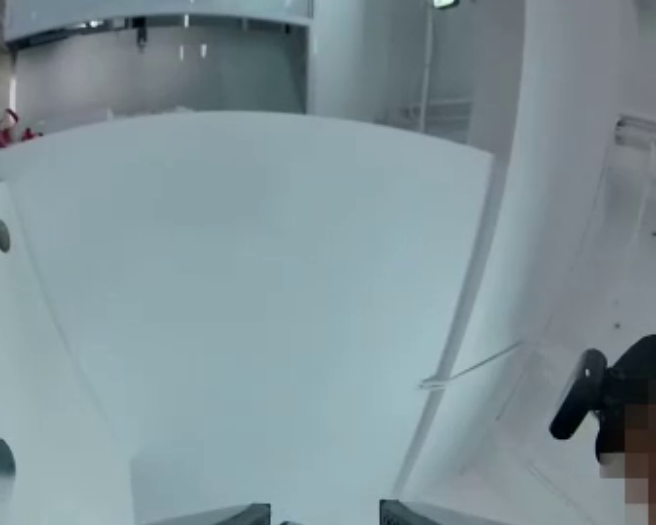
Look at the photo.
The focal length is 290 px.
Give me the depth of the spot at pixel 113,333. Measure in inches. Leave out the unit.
25.2

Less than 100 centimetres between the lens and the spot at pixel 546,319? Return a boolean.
false

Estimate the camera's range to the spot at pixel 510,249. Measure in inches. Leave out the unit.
51.1

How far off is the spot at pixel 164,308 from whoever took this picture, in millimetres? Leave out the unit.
698

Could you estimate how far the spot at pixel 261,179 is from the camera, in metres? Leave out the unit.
0.746

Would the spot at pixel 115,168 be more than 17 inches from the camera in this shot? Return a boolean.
true

